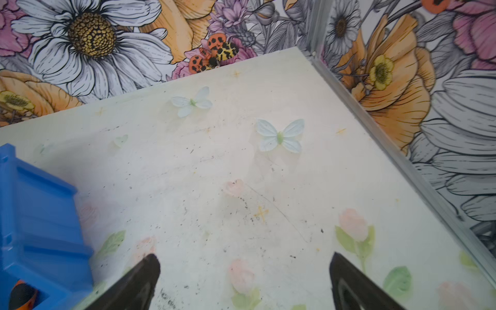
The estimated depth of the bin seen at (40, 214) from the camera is 9.7 inches.
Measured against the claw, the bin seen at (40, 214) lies left.
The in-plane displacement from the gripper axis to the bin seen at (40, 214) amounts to 11.3 inches left and 3.3 inches down.
